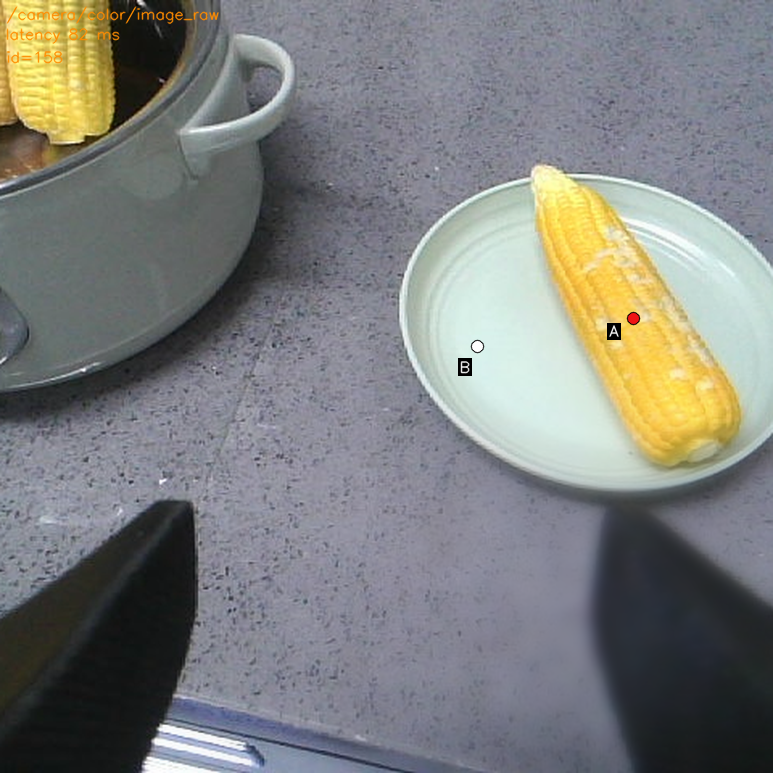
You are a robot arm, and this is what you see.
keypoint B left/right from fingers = Right by 40 millimeters.
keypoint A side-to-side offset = Right by 106 millimeters.
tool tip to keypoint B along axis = 281 millimeters.
